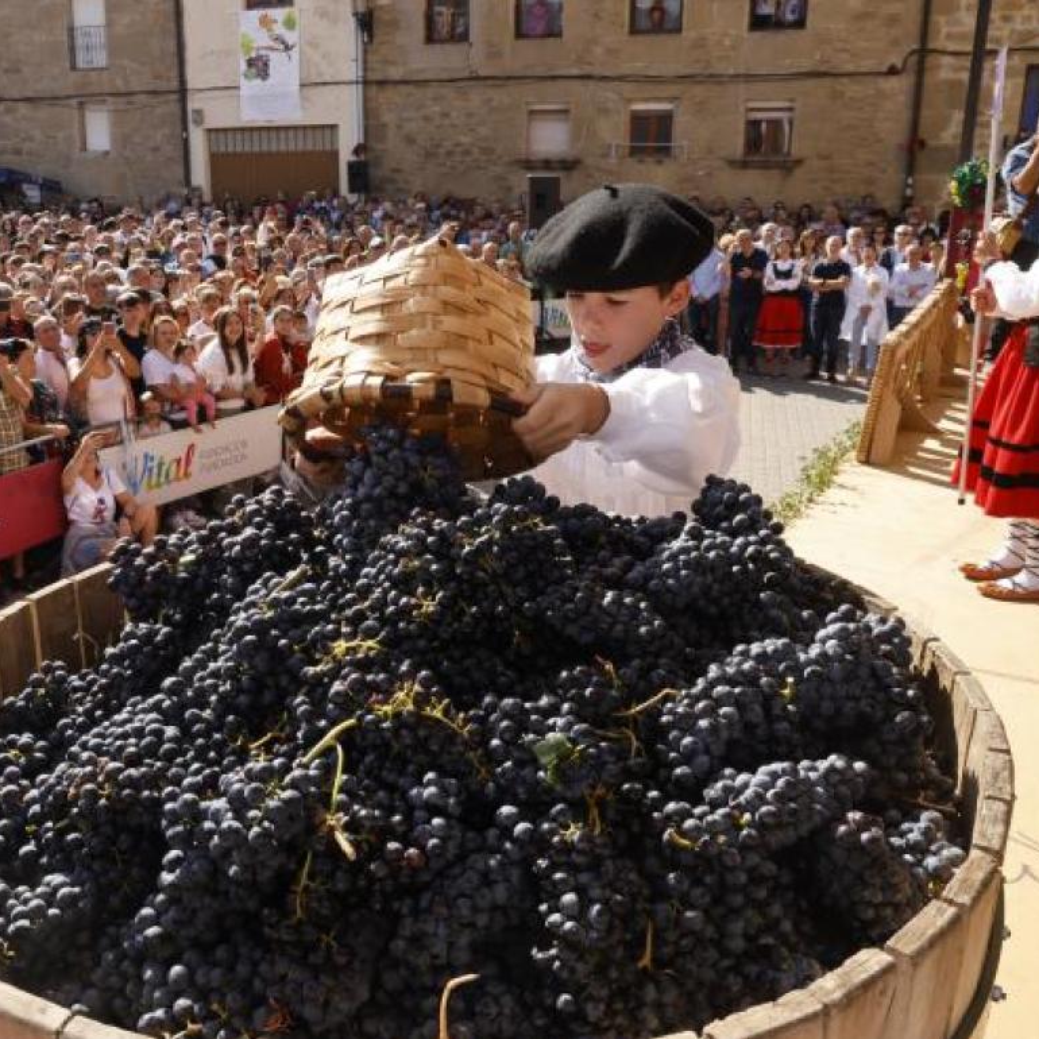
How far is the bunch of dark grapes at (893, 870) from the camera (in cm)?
193.8
